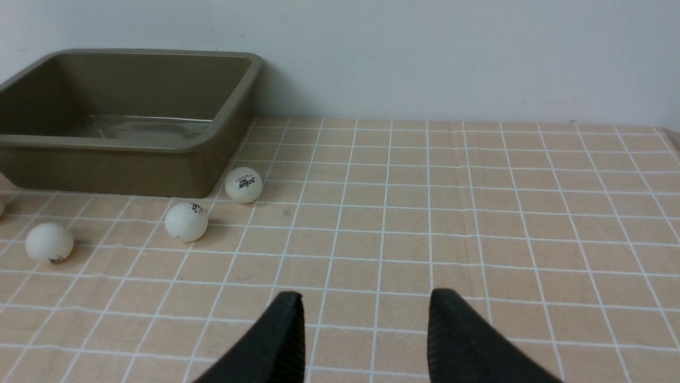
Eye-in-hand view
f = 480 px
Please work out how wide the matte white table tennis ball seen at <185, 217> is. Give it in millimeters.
40 millimeters
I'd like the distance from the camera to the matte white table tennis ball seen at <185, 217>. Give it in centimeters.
47.0 centimeters
